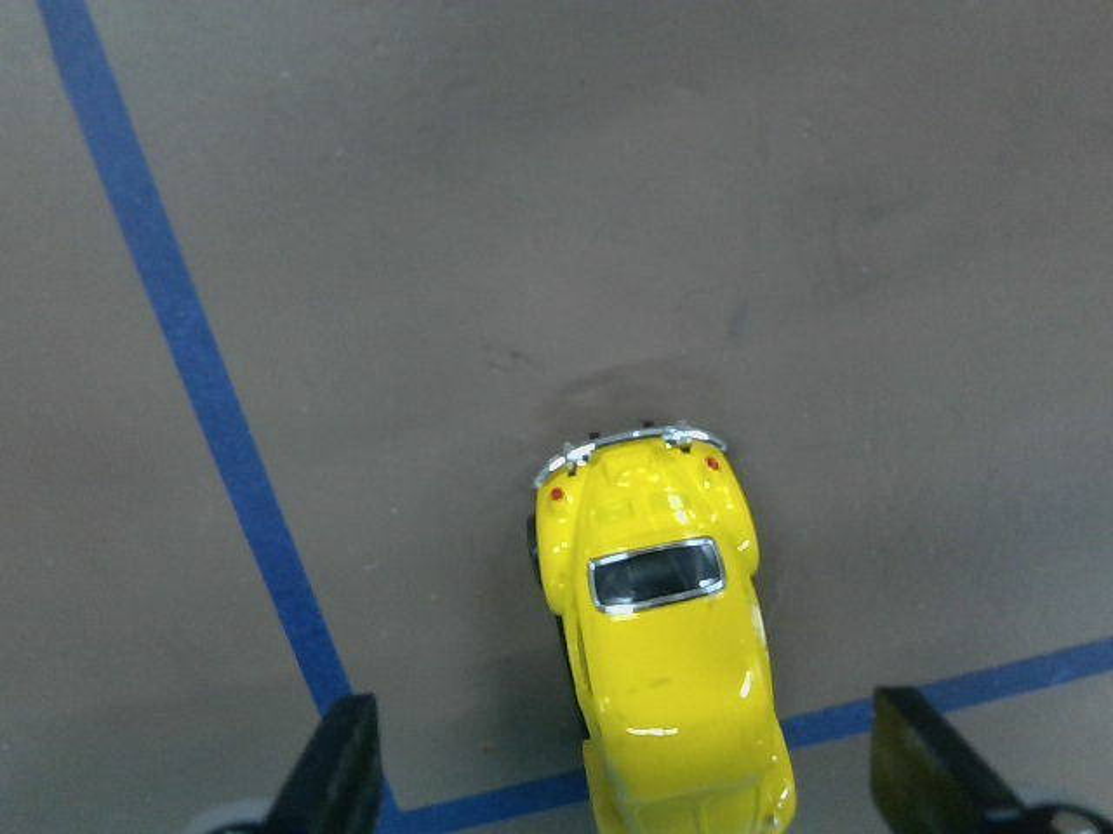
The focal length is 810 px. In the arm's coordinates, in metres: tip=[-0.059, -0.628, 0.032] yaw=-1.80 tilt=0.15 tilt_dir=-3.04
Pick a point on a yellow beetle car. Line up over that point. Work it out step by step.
Yellow beetle car: pixel (644, 539)
Spot straight below the gripper: (619, 708)
Gap right in the image ≈ 0.005 m
Gap up in the image ≈ 0.034 m
Image right, in the arm's axes = (cos(yaw), sin(yaw)) = (cos(-1.80), sin(-1.80)) = (-0.227, -0.974)
Image up, in the arm's axes = (-sin(yaw), cos(yaw)) = (0.974, -0.227)
Move = gap right · image right + gap up · image up = 0.005 · (-0.227, -0.974) + 0.034 · (0.974, -0.227) = (0.032, -0.013) m
Target = tip + move = (-0.059, -0.628) + (0.032, -0.013) = (-0.027, -0.641) m
Distance to move = √(0.032² + (-0.013)²) = 0.035 m
Lined up before moving (within 0.02 m)? 0.035 ≥ 0.02, so no
